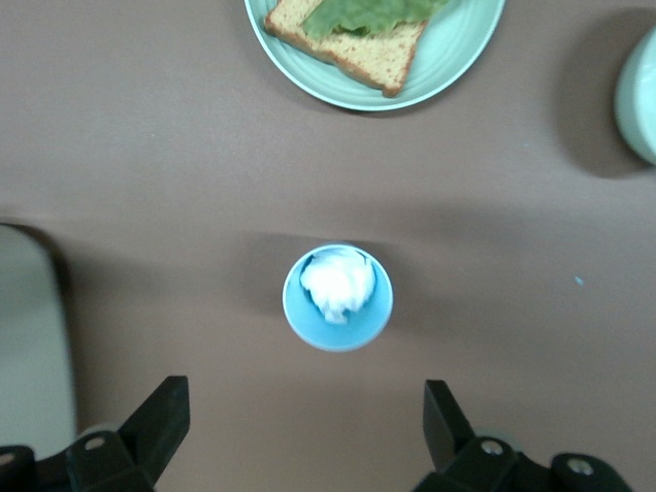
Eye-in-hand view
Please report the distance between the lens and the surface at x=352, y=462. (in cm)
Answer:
39.6
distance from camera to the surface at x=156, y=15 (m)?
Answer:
0.326
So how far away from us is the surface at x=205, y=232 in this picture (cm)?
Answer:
35.7
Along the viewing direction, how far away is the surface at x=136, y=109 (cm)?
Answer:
33.9
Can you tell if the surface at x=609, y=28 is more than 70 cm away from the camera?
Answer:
Nope
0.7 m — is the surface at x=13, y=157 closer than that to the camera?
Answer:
Yep
